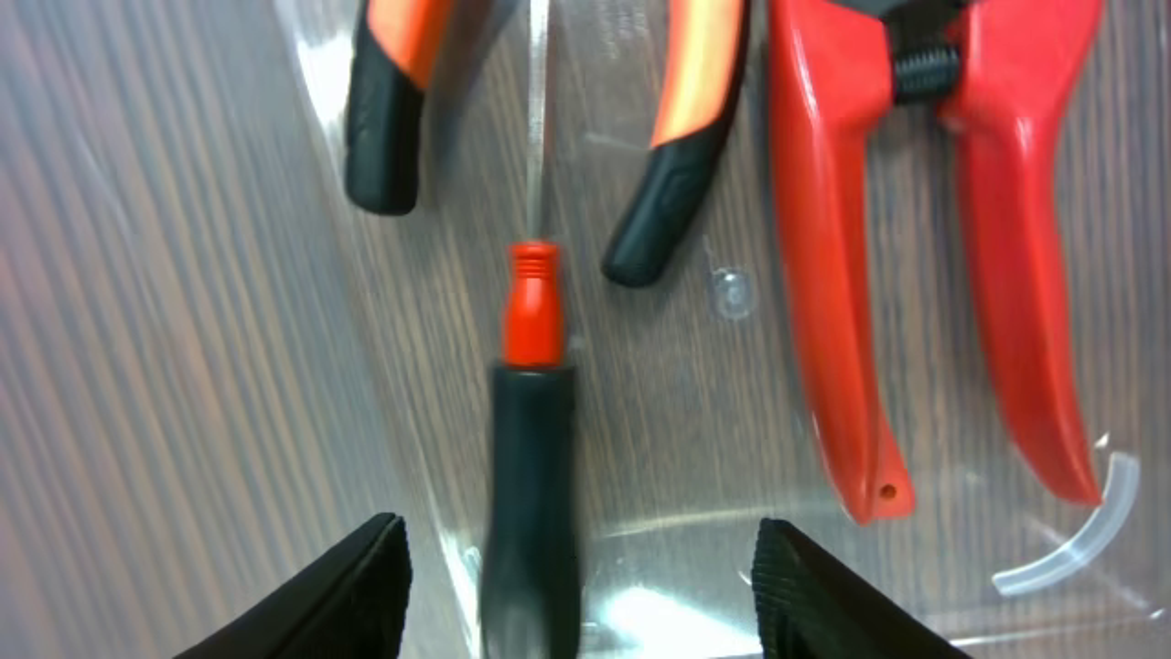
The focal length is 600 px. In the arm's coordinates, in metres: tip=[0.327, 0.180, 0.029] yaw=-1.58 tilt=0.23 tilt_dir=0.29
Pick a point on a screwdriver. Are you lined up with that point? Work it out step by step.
Screwdriver: at (531, 579)
Going straight down, the gripper lands at: (592, 443)
Error right in the picture: about -0.011 m
Error up in the picture: about -0.020 m
Picture right, in the arm's axes = (cos(yaw), sin(yaw)) = (cos(-1.58), sin(-1.58)) = (-0.009, -1.000)
Picture up, in the arm's axes = (-sin(yaw), cos(yaw)) = (1.000, -0.009)
Move = error right * picture right + error up * picture up = -0.011 * (-0.009, -1.000) + (-0.020) * (1.000, -0.009) = (-0.020, 0.011) m
New position = tip + move = (0.327, 0.180) + (-0.020, 0.011) = (0.307, 0.191) m
Length of the move = sqrt((-0.020)^2 + 0.011^2) = 0.023 m
Lined up (within 0.02 m)? 0.023 >= 0.02, so no
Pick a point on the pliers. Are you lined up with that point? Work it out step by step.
Pliers: at (868, 55)
Going straight down, the gripper lands at: (592, 443)
Error right in the picture: about 0.045 m
Error up in the picture: about 0.078 m
Picture right, in the arm's axes = (cos(yaw), sin(yaw)) = (cos(-1.58), sin(-1.58)) = (-0.009, -1.000)
Picture up, in the arm's axes = (-sin(yaw), cos(yaw)) = (1.000, -0.009)
Move = error right * picture right + error up * picture up = 0.045 * (-0.009, -1.000) + 0.078 * (1.000, -0.009) = (0.078, -0.046) m
New position = tip + move = (0.327, 0.180) + (0.078, -0.046) = (0.405, 0.134) m
Length of the move = sqrt(0.078^2 + (-0.046)^2) = 0.091 m
Lined up (within 0.02 m)? 0.091 >= 0.02, so no
